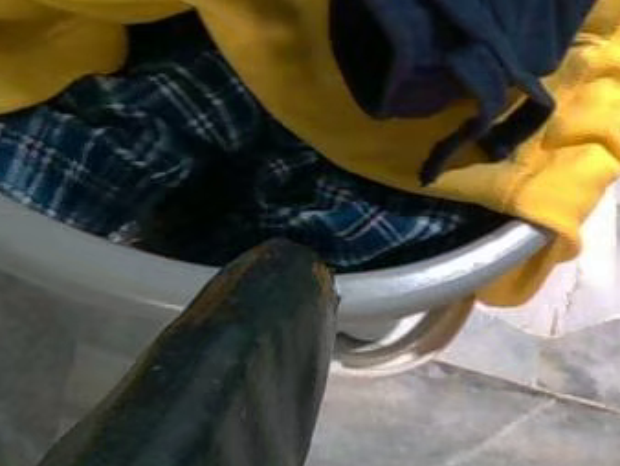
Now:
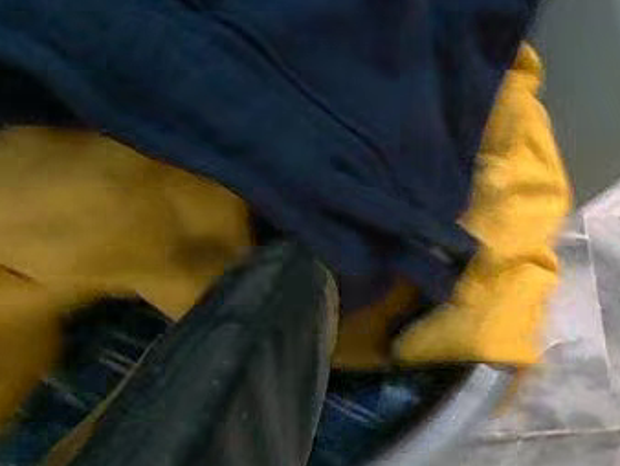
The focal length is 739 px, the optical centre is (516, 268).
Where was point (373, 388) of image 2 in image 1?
[410, 216]
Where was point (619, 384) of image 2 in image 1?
out of view
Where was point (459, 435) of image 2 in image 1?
[474, 279]
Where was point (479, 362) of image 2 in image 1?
[520, 219]
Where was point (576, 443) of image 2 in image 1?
[608, 420]
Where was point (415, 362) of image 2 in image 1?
[454, 200]
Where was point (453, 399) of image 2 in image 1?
[482, 246]
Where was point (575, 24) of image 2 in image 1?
out of view
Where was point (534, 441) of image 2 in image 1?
[567, 404]
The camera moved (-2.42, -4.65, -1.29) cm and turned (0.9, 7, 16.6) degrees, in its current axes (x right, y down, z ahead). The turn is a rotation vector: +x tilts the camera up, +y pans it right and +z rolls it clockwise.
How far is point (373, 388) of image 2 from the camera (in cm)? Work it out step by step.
In image 1: (410, 216)
Lens distortion: small
With the camera's turn undone = (410, 216) rotated by (-0.9, -7, -16.6) degrees = (308, 273)
Disparity in y = 273 − 388 = -115 px
Pixels from centre = 273 − 268 = 5 px
Depth = (focal length × move down − pixels from centre × move ahead) ÷ disparity = (739 × (-4.65) − 5 × (-1.29)) ÷ (-115) = (-3436.35 − (-6.45)) ÷ (-115) = -3429.9 ÷ (-115) = 29.8 cm
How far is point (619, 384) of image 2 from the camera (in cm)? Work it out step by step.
In image 1: out of view, so can't triangulate
Estimated depth ≈ 108.2 cm
